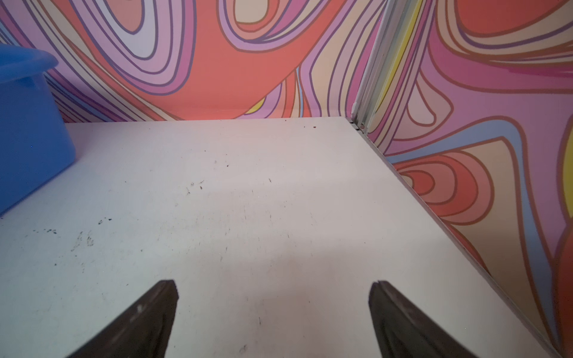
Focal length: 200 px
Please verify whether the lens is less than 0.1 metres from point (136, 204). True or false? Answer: false
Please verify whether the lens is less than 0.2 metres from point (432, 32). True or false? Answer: false
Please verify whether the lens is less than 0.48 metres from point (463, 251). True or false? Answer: true
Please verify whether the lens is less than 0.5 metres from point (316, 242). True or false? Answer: true
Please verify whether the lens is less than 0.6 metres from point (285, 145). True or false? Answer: true
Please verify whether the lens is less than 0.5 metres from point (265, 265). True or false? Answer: true
